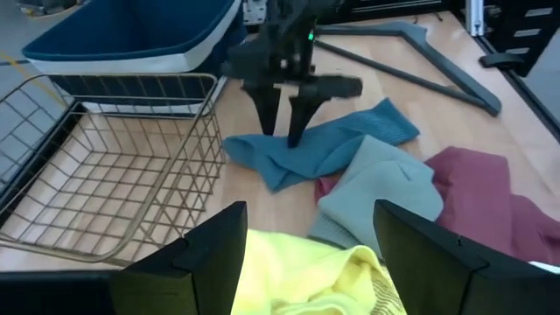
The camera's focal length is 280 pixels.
Is the yellow cloth at (305, 280) on the gripper's line, within 2 inches? Return JSON.
=> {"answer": false}
Is the blue cloth at (324, 150) on the gripper's line, within 2 inches? Return JSON.
=> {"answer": false}
